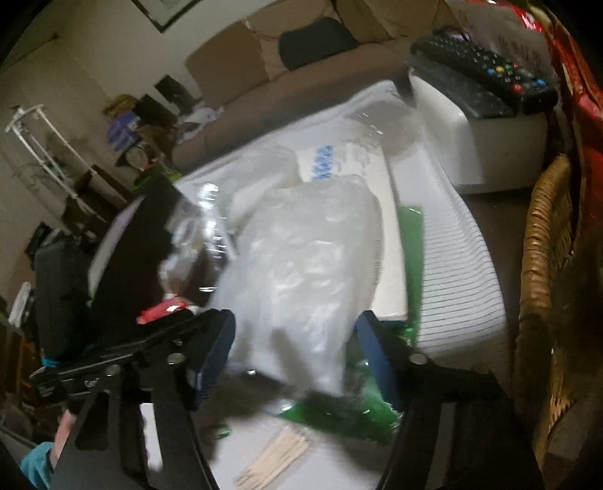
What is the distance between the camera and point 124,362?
3.67 inches

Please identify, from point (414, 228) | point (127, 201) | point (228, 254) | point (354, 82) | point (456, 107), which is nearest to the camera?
point (456, 107)

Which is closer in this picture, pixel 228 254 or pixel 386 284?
pixel 386 284

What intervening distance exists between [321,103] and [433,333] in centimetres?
87.8

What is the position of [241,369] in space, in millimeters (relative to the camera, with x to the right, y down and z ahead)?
(-51, 110, 190)

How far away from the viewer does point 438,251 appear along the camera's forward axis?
0.17m

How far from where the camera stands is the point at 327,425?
0.433ft

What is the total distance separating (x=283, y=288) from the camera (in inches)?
6.39

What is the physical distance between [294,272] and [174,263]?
17.6 centimetres

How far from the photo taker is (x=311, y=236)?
17.3cm

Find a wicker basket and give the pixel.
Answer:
(546, 264)

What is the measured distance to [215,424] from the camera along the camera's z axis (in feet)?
0.58

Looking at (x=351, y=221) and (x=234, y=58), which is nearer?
(x=351, y=221)

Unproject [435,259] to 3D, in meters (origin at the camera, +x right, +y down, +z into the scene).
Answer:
(0.116, 0.008, 0.170)

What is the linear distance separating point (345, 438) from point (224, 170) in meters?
0.52

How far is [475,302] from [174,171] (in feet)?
5.11

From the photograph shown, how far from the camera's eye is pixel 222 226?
245 mm

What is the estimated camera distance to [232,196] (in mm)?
246

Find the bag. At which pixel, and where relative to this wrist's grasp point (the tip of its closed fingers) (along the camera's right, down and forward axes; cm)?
(301, 264), offset (0.3, -2.6, 3.5)
